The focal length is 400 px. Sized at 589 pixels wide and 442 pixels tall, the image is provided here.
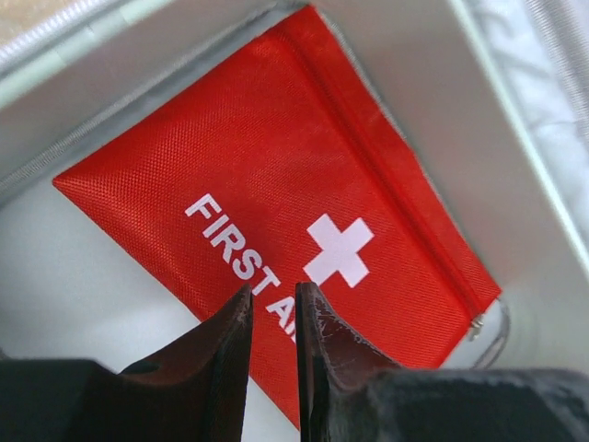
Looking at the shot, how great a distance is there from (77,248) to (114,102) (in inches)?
2.46

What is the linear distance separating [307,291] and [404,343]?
0.290ft

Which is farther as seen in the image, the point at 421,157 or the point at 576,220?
the point at 421,157

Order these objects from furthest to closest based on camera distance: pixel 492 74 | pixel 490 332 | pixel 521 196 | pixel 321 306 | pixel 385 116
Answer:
pixel 490 332 > pixel 385 116 > pixel 521 196 > pixel 492 74 > pixel 321 306

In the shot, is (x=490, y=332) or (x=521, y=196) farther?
(x=490, y=332)

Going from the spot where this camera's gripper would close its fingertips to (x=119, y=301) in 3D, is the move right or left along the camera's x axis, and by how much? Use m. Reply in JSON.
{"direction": "left", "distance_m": 0.072}

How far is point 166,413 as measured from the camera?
48mm

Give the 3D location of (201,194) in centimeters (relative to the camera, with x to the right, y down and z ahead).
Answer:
(-3.8, -1.1, 16.3)

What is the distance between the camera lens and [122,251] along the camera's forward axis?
17.3 centimetres

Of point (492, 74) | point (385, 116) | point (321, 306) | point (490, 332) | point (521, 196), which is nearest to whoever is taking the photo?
point (321, 306)

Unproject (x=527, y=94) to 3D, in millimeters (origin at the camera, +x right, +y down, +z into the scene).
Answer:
(86, -46, 143)

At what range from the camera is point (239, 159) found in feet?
0.554

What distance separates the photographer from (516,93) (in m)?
0.144

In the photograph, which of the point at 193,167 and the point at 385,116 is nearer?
the point at 193,167

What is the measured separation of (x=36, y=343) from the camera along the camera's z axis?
0.165m

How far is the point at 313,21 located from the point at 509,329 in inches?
8.36

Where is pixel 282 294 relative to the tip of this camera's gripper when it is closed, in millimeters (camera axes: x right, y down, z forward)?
(0, 6, 26)

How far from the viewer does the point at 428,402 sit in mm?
32

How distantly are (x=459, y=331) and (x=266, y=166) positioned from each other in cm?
13.4

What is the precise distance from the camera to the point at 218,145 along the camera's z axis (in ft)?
0.544

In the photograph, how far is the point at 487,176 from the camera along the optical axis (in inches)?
6.95

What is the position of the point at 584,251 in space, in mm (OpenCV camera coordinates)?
(123, 13, 163)

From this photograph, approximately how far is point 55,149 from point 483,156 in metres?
0.178

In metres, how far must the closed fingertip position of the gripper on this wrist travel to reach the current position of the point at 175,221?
0.051

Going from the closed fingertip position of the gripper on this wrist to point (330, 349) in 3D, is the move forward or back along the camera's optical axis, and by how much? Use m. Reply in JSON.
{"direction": "back", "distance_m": 0.062}

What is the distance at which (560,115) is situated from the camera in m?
0.143
